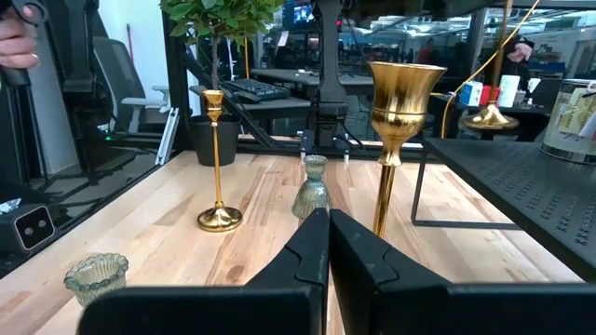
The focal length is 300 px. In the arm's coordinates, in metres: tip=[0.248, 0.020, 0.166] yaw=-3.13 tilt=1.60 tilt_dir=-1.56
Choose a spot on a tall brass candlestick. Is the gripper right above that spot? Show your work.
Tall brass candlestick: at (220, 219)
Where the gripper would land: below the image
Offset right in the image: about -0.130 m
Offset up in the image: about 0.304 m
Image right, in the arm's axes = (cos(yaw), sin(yaw)) = (cos(-3.13), sin(-3.13)) = (-1.000, -0.012)
Image up, in the arm's axes = (-sin(yaw), cos(yaw)) = (0.012, -1.000)
Move = offset right * image right + offset up * image up = -0.130 * (-1.000, -0.012) + 0.304 * (0.012, -1.000) = (0.134, -0.302) m
Goal = tip + move = (0.248, 0.020) + (0.134, -0.302) = (0.382, -0.282) m
Length of the move = sqrt(0.134^2 + (-0.302)^2) = 0.330 m
Lined up (within 0.02 m)? 0.330 >= 0.02, so no
